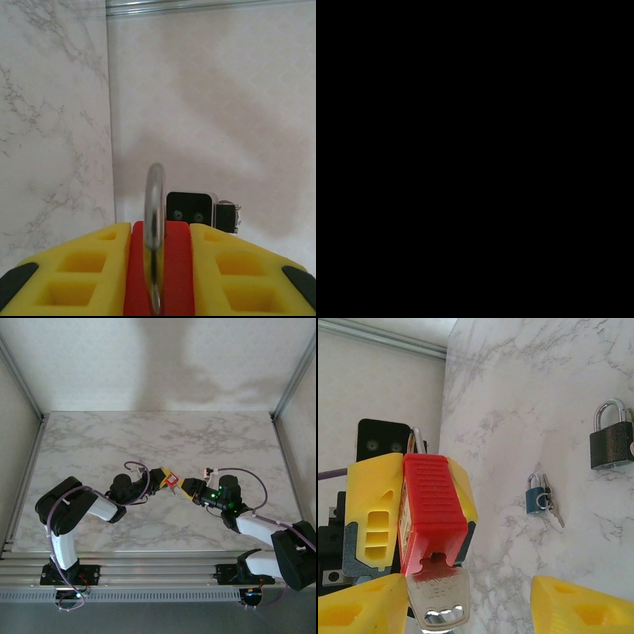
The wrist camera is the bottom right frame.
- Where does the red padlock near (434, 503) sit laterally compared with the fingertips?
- Probably 0.013 metres left.
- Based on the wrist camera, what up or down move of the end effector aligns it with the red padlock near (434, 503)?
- About 0.022 metres up.
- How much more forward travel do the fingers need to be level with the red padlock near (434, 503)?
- Close to 0.021 metres.
